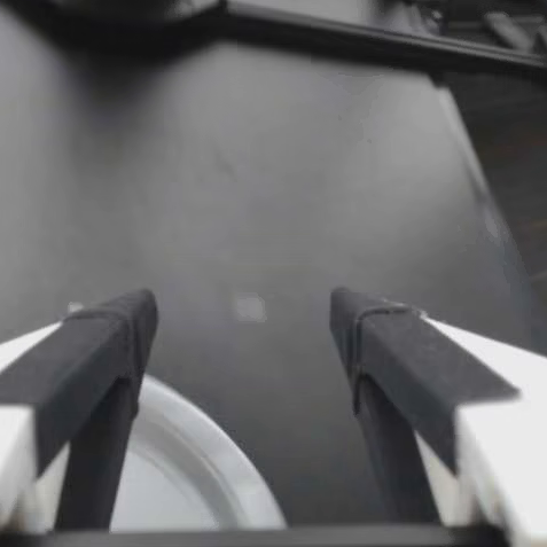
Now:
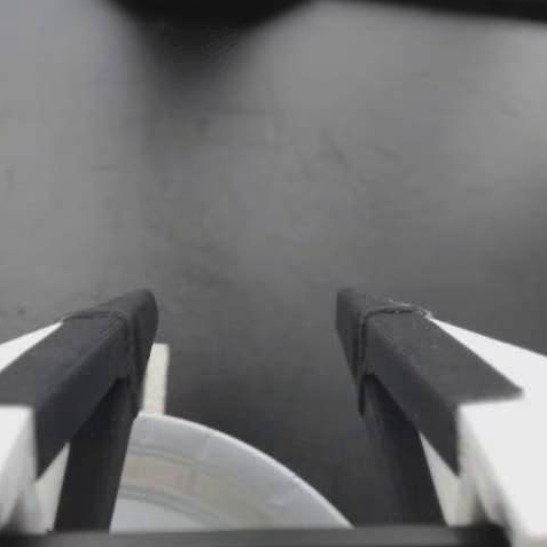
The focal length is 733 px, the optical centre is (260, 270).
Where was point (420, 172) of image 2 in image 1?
[293, 181]
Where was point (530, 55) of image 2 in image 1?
[389, 95]
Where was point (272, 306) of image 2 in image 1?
[167, 277]
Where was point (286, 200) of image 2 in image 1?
[183, 198]
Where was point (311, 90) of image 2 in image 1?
[208, 115]
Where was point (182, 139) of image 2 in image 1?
[100, 149]
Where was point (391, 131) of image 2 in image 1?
[272, 149]
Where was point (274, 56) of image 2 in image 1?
[179, 88]
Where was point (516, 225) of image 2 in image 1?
[367, 223]
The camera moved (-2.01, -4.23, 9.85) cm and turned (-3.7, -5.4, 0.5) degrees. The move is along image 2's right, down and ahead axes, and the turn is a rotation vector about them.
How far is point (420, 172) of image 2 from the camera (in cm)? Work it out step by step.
Same point in image 1: (293, 181)
Lens distortion: small
Without the rotation = (293, 181) rotated by (3.7, 5.4, -0.5) degrees = (362, 131)
Disparity in x = 362 − 420 = -58 px
Pixels from centre = 362 − 260 = 102 px
Depth = (focal length × move right − pixels from centre × move ahead) / disparity = (733 × (-2.01) − 102 × 9.85) / (-58) = (-1473.33 − 1004.7) / (-58) = -2478.03 / (-58) = 42.7 cm
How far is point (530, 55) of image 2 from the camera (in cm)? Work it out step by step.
Same point in image 1: (389, 95)
Lens distortion: small
Without the rotation = (389, 95) rotated by (3.7, 5.4, -0.5) degrees = (463, 38)
Disparity in x = 463 − 530 = -67 px
Pixels from centre = 463 − 260 = 203 px
Depth = (focal length × move right − pixels from centre × move ahead) / disparity = (733 × (-2.01) − 203 × 9.85) / (-67) = (-1473.33 − 1999.55) / (-67) = -3472.88 / (-67) = 51.8 cm
